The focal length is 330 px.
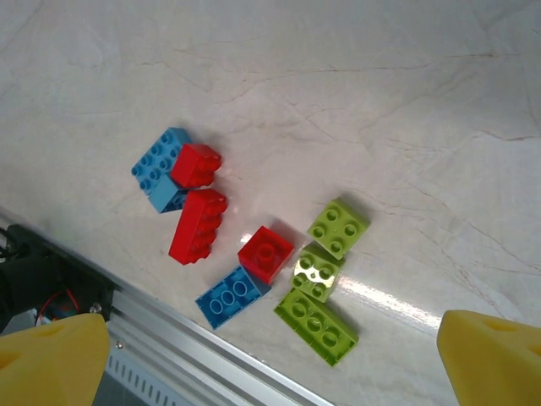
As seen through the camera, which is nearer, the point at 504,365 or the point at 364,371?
the point at 504,365

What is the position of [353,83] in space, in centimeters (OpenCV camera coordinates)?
(6.3, -8.7, 23.8)

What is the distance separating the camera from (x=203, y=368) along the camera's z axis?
33.4 cm

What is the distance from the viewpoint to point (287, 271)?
0.279 metres

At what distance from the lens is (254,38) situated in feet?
0.876

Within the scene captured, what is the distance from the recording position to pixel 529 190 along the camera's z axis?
0.201m

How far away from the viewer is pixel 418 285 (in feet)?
0.771

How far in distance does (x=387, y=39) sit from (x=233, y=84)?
0.407ft

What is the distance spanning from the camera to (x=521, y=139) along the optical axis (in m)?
0.199

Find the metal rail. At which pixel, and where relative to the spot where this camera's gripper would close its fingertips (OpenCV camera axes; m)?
(127,337), offset (-0.161, 0.118, 0.286)

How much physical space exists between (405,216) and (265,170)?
0.376 ft

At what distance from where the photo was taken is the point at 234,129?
0.285m

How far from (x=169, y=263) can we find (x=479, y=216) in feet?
0.892

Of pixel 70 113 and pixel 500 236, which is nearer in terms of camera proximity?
pixel 500 236

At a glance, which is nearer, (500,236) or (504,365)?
(504,365)

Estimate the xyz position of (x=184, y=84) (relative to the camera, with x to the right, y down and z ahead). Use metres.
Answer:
(-0.075, -0.110, 0.303)

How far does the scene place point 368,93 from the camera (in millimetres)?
234

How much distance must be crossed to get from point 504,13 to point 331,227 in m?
0.166
